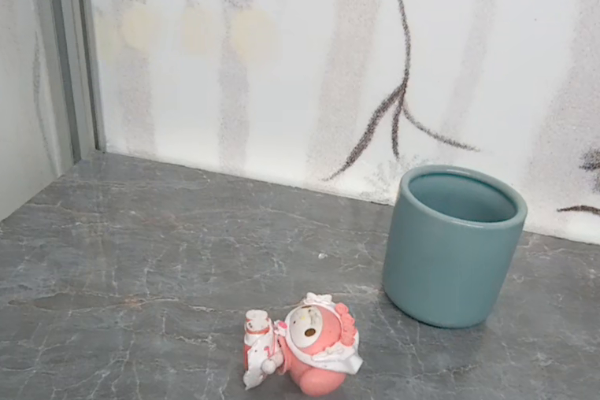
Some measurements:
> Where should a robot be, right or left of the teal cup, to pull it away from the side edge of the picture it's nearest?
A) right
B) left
B
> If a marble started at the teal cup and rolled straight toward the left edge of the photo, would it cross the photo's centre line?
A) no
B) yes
B
